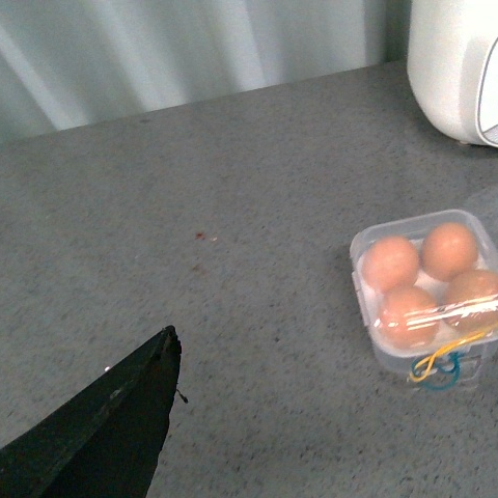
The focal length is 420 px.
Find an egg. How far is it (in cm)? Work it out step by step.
Location: (448, 253)
Edge pixels: (422, 265), (473, 235)
Apparent span = sqrt((473 - 422)^2 + (265 - 235)^2) = 59 px
Actual span: about 4.3 cm
Distance from the camera = focal length * actual span / apparent span = 420 * 4.3 / 59 = 30.6 cm
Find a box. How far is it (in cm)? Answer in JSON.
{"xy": [460, 350], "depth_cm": 26.9}
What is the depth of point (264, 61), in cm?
59.3
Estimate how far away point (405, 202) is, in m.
0.411
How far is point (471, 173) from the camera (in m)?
0.426
